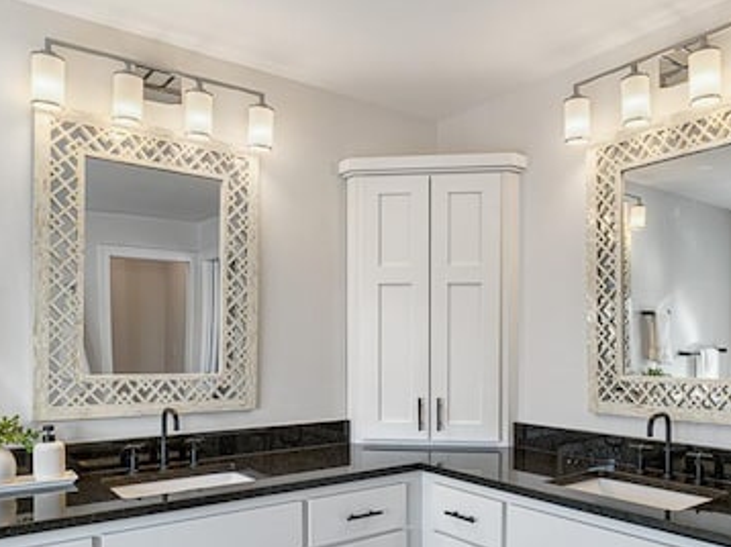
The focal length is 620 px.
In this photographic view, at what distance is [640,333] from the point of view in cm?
228

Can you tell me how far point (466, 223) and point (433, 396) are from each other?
792mm

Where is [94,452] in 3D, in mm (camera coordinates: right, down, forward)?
(-958, 646, 2267)

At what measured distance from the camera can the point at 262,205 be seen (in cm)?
274

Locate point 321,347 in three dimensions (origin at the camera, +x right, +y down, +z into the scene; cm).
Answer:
(-19, 35, 286)

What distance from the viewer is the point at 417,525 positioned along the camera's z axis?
231 cm

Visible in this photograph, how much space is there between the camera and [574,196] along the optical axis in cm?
258

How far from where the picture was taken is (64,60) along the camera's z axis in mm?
2306

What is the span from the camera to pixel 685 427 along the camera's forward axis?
2098 mm

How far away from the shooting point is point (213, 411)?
2.53 metres

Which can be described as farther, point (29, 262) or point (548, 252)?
point (548, 252)

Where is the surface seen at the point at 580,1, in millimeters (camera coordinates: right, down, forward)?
(744, -926, 2148)

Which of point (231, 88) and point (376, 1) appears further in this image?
point (231, 88)

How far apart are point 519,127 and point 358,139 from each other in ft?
2.53

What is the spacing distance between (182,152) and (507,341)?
1562 mm

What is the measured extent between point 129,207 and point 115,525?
3.90 feet

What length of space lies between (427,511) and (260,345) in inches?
38.7

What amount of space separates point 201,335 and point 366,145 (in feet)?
4.06

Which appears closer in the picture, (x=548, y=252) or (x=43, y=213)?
(x=43, y=213)

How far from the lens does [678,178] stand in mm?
2210

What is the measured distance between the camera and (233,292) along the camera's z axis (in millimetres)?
2625
